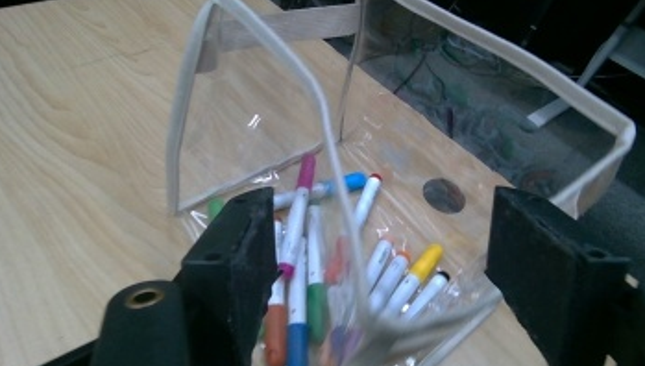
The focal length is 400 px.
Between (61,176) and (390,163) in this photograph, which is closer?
(61,176)

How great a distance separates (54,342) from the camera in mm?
299

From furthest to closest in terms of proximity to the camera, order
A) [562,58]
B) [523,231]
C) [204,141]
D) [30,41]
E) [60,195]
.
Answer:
1. [562,58]
2. [30,41]
3. [204,141]
4. [60,195]
5. [523,231]

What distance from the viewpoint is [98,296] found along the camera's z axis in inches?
12.75

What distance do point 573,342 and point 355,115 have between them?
0.45 m

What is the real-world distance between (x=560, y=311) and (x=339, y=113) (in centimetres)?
45.2

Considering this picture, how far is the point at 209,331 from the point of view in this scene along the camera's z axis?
69 mm

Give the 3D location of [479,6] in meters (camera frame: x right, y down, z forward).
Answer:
(0.783, -0.879, 1.952)

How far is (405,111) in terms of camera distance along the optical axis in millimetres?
526

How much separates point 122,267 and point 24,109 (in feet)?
0.74

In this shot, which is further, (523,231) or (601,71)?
(601,71)

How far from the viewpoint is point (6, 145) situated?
0.41 m

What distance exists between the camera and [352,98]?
0.53 meters

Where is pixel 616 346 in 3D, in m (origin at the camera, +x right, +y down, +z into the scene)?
(0.049, 0.027, 0.063)

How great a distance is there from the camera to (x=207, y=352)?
0.07 metres

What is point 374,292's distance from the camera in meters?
0.34

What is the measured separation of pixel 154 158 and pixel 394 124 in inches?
11.03
